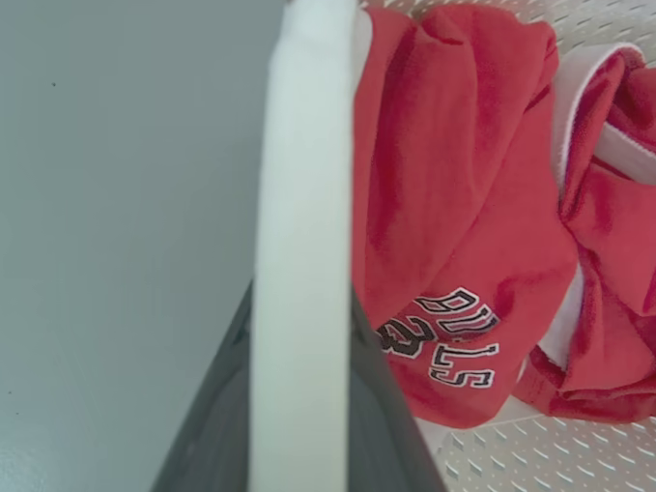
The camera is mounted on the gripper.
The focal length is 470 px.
What distance is there between the spot at pixel (399, 218) and the spot at pixel (611, 222) in mm? Just the number.
Answer: 94
Does the camera see the spot at pixel (612, 419) from a shorter distance than the spot at pixel (611, 222)? Yes or no?
Answer: No.
What's the camera's distance to the spot at pixel (513, 274) in mm? Just the number.
Answer: 165
Along the viewing direction, how far away is the spot at pixel (592, 321) in mm? Just the number.
Answer: 190
